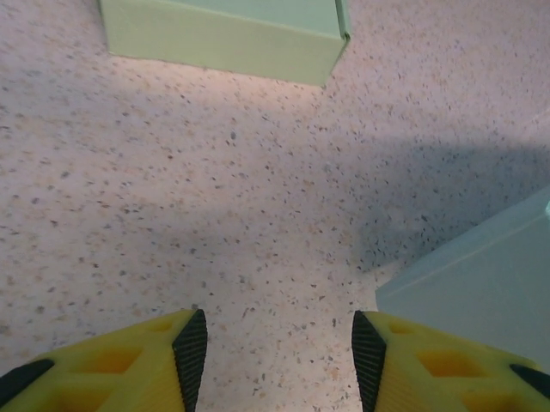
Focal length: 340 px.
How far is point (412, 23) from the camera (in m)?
0.31
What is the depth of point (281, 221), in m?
0.19
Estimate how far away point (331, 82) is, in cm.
25.2
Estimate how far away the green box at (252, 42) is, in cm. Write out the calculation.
Real size ≈ 15.0 cm
Opposite edges: (107, 42), (347, 42)
Apparent size = 347 − 107 = 240 px
Depth = focal length × real size ÷ apparent size = 340 × 15.0 ÷ 240 = 21.2 cm
